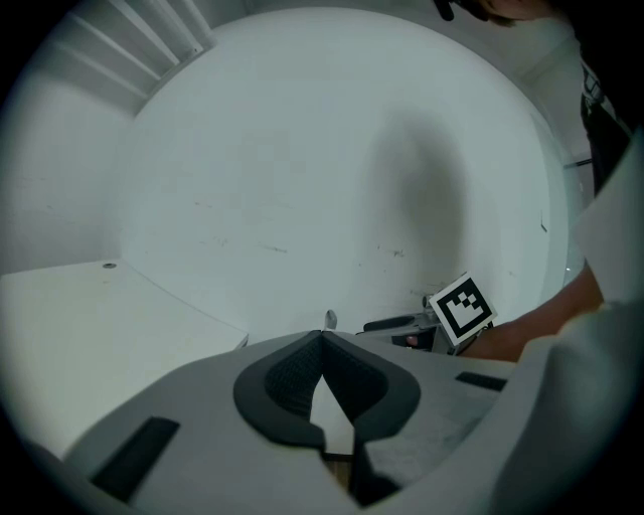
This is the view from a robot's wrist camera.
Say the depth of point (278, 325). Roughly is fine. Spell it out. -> Thirty-seven centimetres.
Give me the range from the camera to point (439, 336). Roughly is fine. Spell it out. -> Fifteen centimetres.
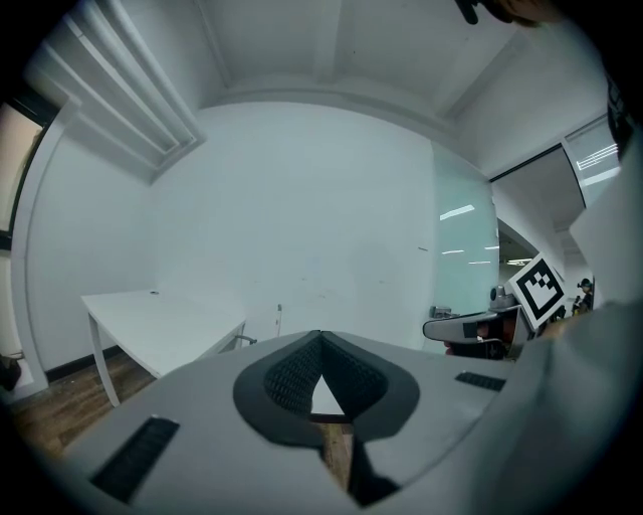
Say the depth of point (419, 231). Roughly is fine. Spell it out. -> Ninety-seven centimetres.
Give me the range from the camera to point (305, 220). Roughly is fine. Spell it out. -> Ninety-two centimetres.
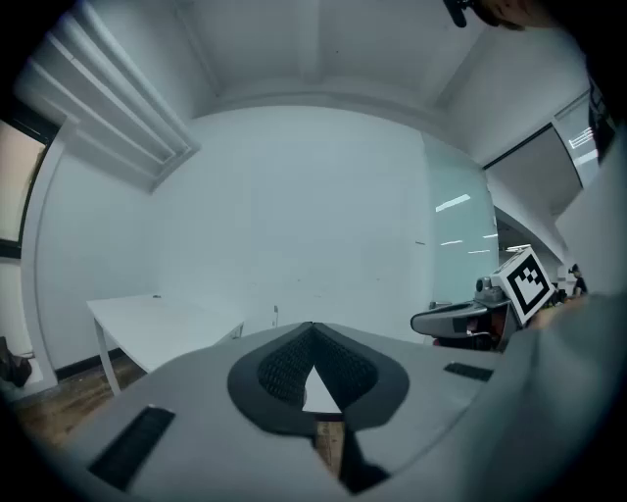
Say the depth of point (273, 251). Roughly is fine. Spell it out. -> Eighty-nine centimetres.
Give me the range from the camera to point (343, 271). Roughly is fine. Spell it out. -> Eighty-eight centimetres.
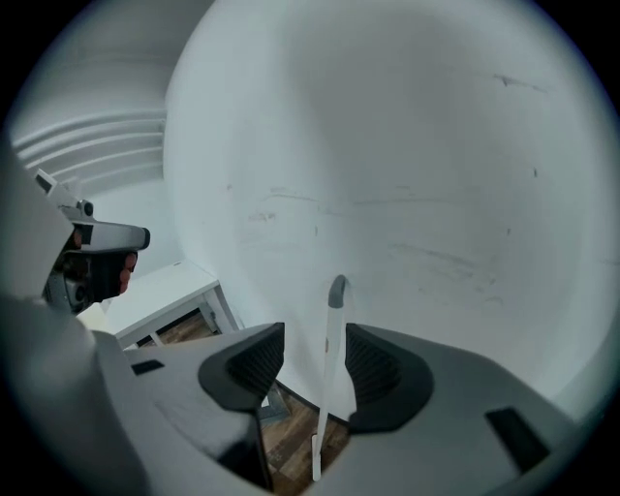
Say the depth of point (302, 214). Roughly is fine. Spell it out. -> Twenty-one centimetres.
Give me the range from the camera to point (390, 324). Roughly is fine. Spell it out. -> Nineteen centimetres.
